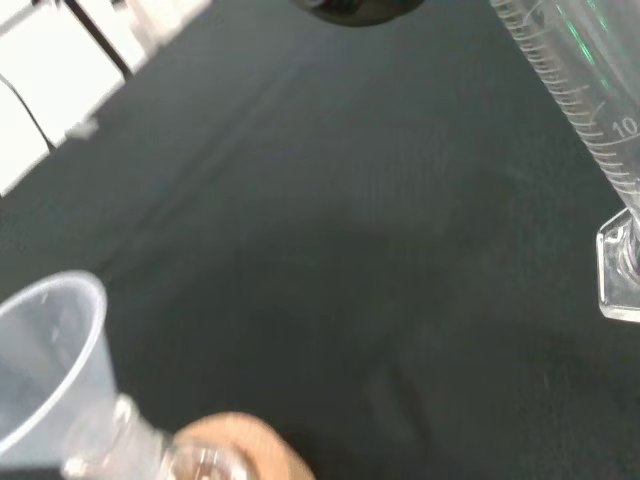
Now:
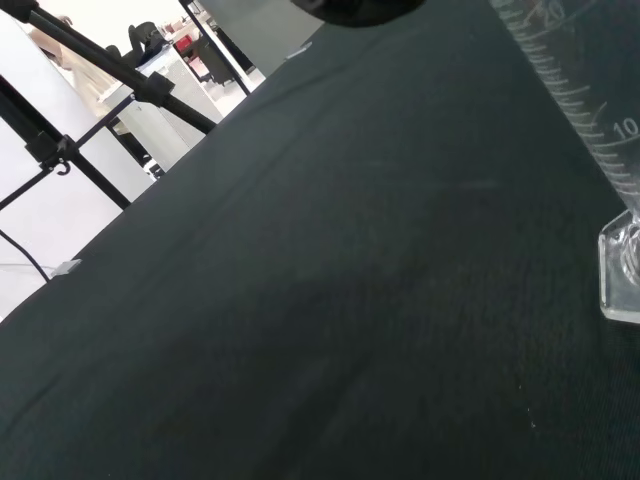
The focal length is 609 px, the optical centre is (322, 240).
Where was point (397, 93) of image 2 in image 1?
[434, 36]
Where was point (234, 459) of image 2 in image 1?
[321, 363]
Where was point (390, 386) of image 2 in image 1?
[445, 332]
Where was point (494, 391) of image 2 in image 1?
[524, 352]
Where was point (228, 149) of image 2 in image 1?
[248, 39]
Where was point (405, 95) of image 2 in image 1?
[443, 43]
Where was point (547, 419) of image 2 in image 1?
[560, 378]
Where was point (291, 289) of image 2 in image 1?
[348, 227]
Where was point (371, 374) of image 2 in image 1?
[429, 319]
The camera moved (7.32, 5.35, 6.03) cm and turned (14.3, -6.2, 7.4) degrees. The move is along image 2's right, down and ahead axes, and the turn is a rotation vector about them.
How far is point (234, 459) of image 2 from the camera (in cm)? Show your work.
In image 1: (321, 363)
Lens distortion: small
With the camera's turn undone = (321, 363) rotated by (-14.3, 6.2, -7.4) degrees = (418, 529)
Disparity in x = 418 − 234 = 184 px
Pixels from centre = 418 − 322 = 96 px
Depth = (focal length × move right − pixels from centre × move ahead) / disparity = (609 × 7.32 − 96 × 6.03) / 184 = (4457.88 − 578.88) / 184 = 3879 / 184 = 21.1 cm
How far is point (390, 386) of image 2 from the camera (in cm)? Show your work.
In image 1: (445, 332)
Lens distortion: small
With the camera's turn undone = (445, 332) rotated by (-14.3, 6.2, -7.4) degrees = (550, 479)
Disparity in x = 550 − 390 = 160 px
Pixels from centre = 550 − 322 = 228 px
Depth = (focal length × move right − pixels from centre × move ahead) / disparity = (609 × 7.32 − 228 × 6.03) / 160 = (4457.88 − 1374.84) / 160 = 3083.04 / 160 = 19.3 cm
